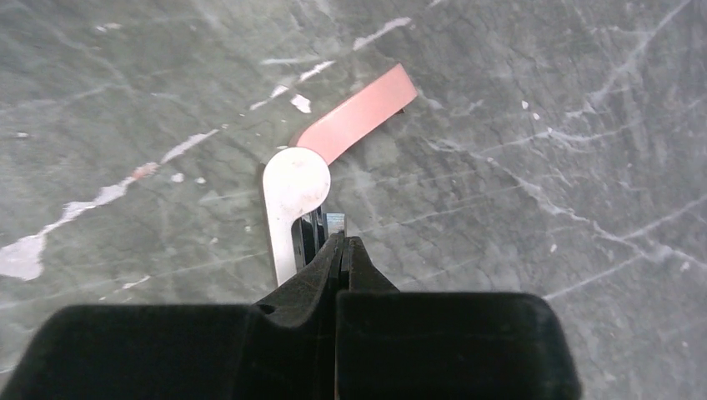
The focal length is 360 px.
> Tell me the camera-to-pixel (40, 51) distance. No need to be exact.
12 centimetres
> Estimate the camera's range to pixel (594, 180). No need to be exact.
23 centimetres
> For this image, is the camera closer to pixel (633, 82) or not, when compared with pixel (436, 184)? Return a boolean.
false
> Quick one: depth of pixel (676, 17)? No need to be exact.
22 centimetres
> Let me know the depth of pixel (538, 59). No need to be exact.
19 centimetres
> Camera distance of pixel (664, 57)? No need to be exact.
22 centimetres
